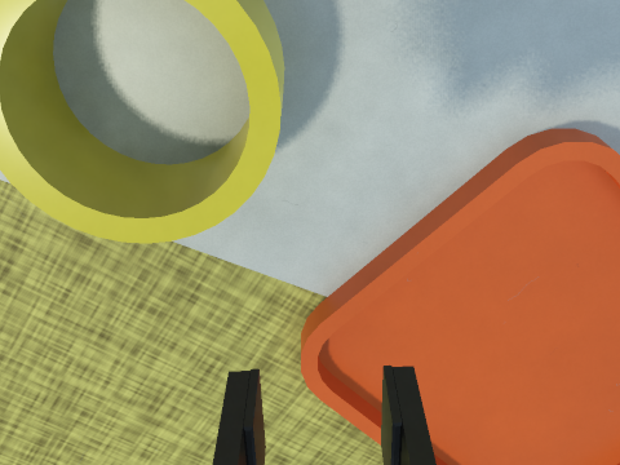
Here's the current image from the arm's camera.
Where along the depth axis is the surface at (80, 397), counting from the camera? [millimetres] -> 315 mm.
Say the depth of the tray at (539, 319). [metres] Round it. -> 0.29 m.
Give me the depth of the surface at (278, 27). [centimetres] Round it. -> 23 cm.
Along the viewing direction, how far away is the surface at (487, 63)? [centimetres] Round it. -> 24 cm.
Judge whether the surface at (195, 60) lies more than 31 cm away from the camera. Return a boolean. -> False
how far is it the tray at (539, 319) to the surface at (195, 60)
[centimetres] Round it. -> 19 cm.
